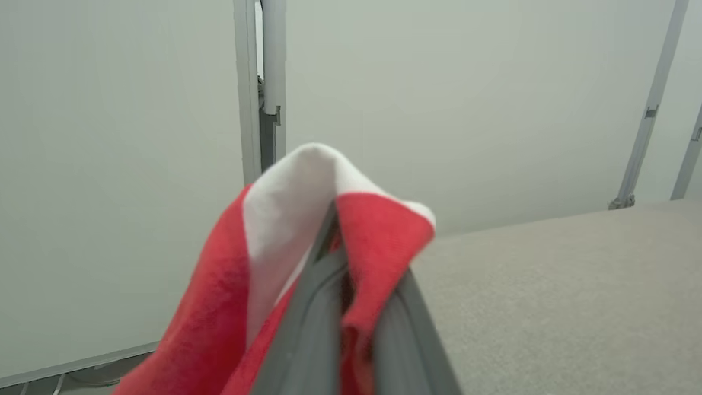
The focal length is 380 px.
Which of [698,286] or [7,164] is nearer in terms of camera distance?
[698,286]

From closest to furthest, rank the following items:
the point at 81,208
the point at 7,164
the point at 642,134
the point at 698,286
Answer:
the point at 698,286 < the point at 7,164 < the point at 81,208 < the point at 642,134

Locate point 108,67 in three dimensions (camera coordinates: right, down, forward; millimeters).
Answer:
(-333, -179, 505)

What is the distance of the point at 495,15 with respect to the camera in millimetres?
712

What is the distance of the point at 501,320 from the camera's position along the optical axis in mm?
345

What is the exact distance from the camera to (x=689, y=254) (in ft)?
1.538

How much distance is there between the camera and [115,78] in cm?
51.4

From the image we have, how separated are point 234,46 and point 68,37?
0.211 meters

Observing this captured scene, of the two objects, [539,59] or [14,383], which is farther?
[539,59]

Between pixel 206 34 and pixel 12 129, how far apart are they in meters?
0.286

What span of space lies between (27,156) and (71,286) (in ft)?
0.707

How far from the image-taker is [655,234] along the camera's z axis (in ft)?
1.726

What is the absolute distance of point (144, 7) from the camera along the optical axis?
0.496 m

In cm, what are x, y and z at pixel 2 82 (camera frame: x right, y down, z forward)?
(-44.6, -14.7, 46.4)

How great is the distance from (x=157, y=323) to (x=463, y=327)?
1.877 feet

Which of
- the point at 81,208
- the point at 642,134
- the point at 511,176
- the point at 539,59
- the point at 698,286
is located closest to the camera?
the point at 698,286

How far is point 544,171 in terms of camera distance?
950 millimetres

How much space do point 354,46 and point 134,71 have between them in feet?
1.115

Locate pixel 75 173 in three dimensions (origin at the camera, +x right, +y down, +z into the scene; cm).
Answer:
(-39.8, -3.5, 53.7)

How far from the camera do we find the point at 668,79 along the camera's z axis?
98.8 centimetres

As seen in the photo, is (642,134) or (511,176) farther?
(642,134)

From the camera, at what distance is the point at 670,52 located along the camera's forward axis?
96.1 cm

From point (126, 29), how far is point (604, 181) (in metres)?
1.219
